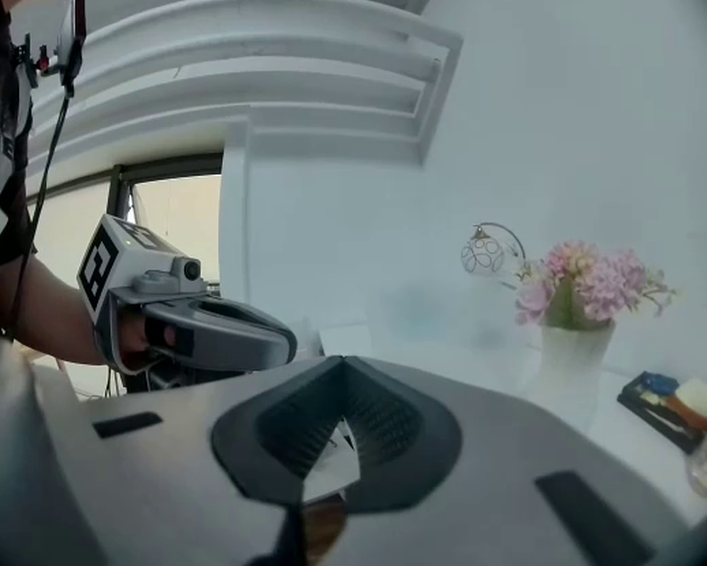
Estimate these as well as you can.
Query: the depth at the surface at <332, 313>, in mm?
Result: 954
Query: Please tell me the depth of the surface at <224, 169> as seen from the camera. Answer in mm.
Result: 737
Query: Under 1000 mm from the camera, the surface at <501, 147>?
Result: Yes.
Query: How far does the surface at <408, 229> lie from the point of view of this shot, in mm?
Result: 1022
